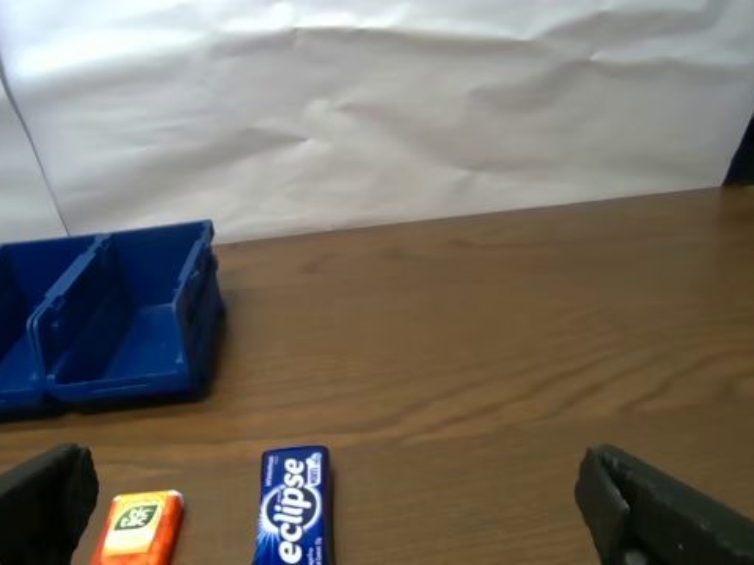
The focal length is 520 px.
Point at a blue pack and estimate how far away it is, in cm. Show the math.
Pixel: (296, 487)
Opposite edges: (259, 505), (330, 505)
Apparent span = 330 - 259 = 71 px
Physical span ≈ 3.7 cm
Distance = focal length × physical span / apparent span = 520 × 3.7 / 71 = 27.1 cm
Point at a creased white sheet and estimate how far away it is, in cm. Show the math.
Pixel: (272, 116)
Opposite edges: (25, 120), (746, 120)
Apparent span = 746 - 25 = 721 px
Physical span ≈ 80.0 cm
Distance = focal length × physical span / apparent span = 520 × 80.0 / 721 = 57.7 cm
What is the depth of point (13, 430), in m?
0.368
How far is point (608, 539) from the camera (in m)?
0.091
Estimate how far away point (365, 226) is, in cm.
62.4
